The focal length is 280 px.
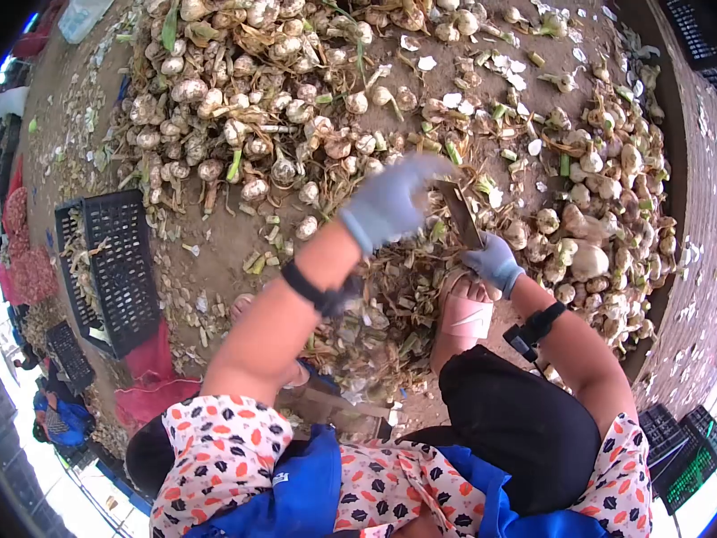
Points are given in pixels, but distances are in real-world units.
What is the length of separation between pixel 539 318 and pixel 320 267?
31.2cm

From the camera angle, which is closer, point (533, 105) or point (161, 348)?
point (533, 105)

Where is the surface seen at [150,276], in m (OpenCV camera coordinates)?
(-0.622, 0.019, 0.649)

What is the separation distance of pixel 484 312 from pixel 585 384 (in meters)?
0.259

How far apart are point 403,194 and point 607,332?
22.50 inches

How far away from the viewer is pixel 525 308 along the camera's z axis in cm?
36.0

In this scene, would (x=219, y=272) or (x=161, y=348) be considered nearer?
(x=219, y=272)

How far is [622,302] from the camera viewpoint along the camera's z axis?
1.200ft

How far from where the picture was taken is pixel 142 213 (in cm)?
59.3

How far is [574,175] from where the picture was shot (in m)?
0.391

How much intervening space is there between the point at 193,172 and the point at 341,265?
0.500 meters

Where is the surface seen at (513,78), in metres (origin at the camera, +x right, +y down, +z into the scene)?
(0.300, -0.380, 0.382)

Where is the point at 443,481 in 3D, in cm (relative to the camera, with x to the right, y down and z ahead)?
(6.2, 16.0, 15.4)

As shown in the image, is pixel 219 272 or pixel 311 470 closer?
pixel 311 470

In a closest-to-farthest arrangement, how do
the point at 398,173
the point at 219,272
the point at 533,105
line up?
the point at 398,173 → the point at 533,105 → the point at 219,272

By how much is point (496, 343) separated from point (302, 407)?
0.569 meters

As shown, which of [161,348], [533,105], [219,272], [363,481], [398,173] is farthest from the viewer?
[161,348]

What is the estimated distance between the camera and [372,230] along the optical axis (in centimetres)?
29.5

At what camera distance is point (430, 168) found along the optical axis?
285 millimetres

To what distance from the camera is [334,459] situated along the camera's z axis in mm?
201

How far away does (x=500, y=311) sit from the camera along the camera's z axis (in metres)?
0.534

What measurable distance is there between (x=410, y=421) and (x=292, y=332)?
1.840 feet

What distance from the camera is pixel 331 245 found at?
0.293m
